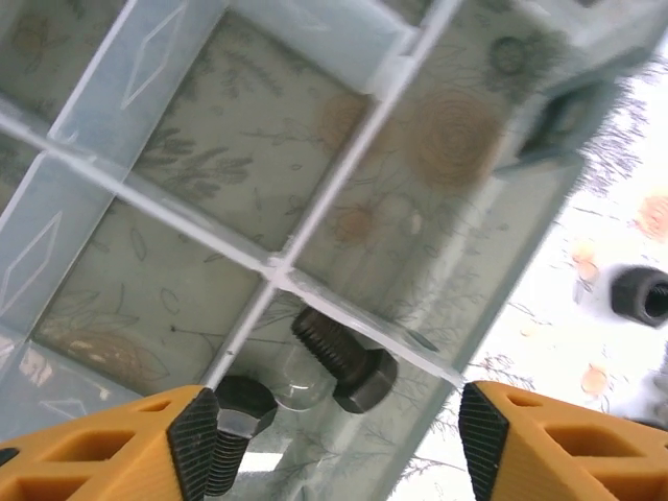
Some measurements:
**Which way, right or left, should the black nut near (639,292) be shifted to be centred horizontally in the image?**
Left

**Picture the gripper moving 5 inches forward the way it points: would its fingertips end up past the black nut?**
Yes

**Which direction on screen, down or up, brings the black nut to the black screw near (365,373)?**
Down

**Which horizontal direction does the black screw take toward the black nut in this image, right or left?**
Right

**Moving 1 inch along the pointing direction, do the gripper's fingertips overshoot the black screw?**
No

